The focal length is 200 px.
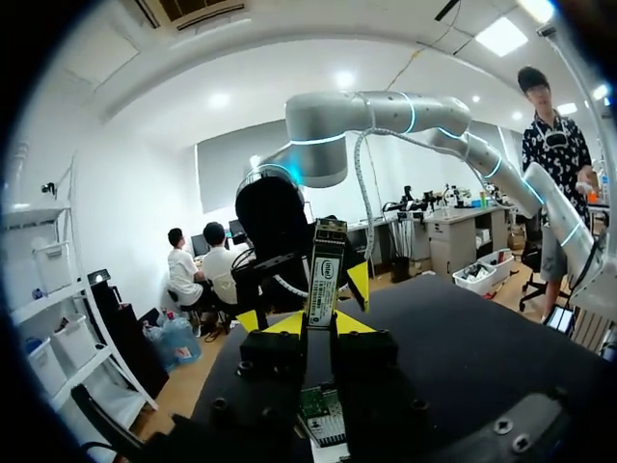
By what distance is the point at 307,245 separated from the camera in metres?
0.225

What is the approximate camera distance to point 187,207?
9.112ft

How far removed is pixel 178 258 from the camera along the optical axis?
184.8 cm

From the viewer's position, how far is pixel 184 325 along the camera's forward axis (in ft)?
4.555

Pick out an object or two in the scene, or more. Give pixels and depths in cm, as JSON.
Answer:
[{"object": "upright optical module", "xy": [325, 275], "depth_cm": 9.8}]

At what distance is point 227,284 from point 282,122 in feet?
7.969

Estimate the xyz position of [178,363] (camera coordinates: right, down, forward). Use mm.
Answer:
(-1292, 1179, 1271)

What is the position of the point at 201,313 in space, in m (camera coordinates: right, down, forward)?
(-1.482, 0.995, 2.152)

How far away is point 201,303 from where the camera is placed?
1911 millimetres

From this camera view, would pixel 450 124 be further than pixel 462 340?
Yes

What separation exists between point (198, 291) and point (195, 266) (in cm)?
29.9

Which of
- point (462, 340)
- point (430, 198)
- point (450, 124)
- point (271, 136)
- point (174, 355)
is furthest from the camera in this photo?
point (271, 136)

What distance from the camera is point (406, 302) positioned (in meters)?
0.497

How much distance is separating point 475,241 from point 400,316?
1835mm

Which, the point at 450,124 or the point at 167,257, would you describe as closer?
the point at 450,124

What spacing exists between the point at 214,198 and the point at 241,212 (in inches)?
120.31

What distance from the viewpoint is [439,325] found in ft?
1.162

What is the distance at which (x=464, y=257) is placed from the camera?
63.60 inches
